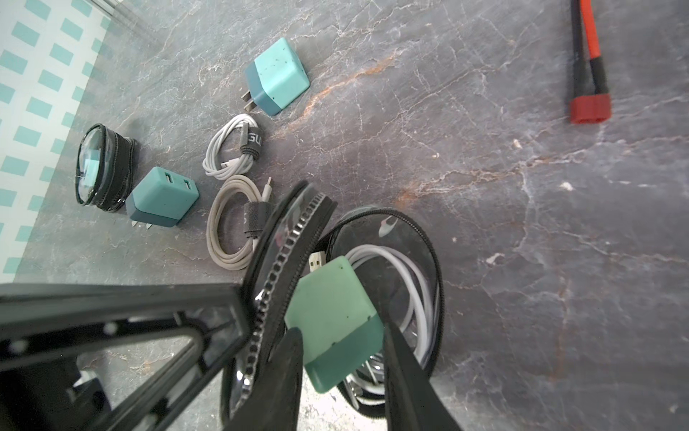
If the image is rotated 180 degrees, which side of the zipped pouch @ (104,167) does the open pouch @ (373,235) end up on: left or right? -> Left.
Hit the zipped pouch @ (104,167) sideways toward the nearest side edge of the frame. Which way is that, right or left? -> Left.
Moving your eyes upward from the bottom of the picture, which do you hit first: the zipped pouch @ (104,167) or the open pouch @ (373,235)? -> The open pouch.
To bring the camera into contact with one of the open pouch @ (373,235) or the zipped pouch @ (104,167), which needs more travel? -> The zipped pouch.
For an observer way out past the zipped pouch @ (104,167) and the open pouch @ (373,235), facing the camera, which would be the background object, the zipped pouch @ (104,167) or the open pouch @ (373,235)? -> The open pouch.
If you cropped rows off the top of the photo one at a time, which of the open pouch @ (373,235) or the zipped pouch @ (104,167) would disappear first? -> The zipped pouch.
